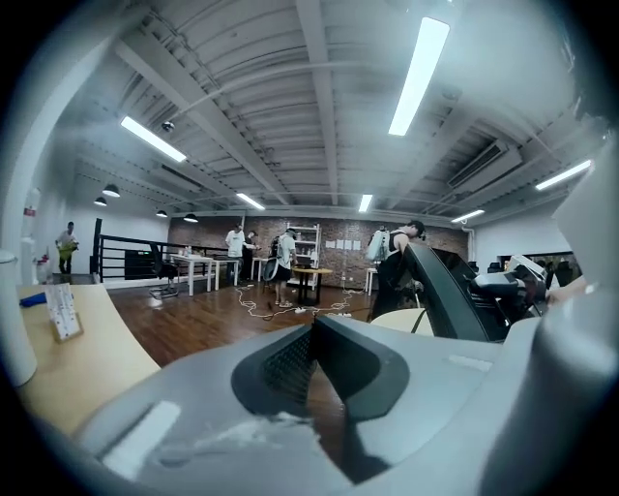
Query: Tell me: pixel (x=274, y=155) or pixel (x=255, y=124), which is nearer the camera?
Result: Pixel (x=255, y=124)
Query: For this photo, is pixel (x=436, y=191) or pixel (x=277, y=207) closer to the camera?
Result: Pixel (x=436, y=191)
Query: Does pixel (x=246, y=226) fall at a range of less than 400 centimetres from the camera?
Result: No
